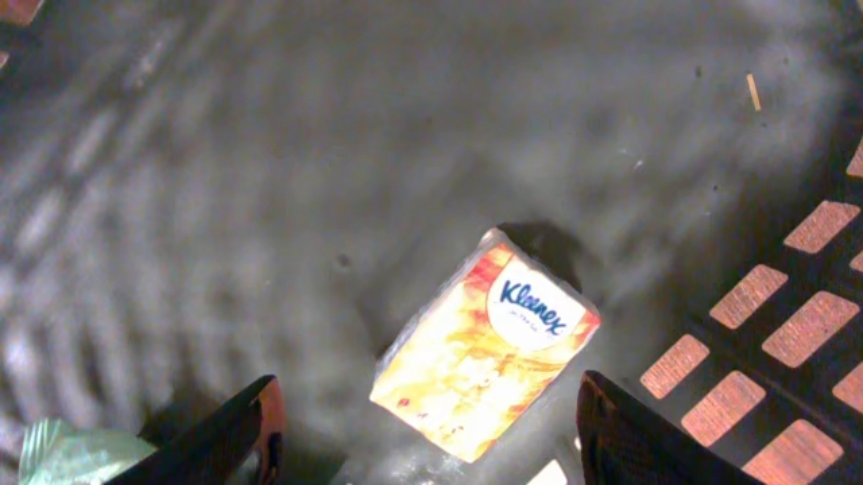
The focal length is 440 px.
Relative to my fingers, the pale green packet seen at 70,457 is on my left.
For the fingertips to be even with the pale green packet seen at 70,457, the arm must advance 2.9 centimeters.
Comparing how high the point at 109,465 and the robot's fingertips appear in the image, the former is lower.
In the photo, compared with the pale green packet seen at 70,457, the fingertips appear higher.
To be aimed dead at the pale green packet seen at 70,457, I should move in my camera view down.
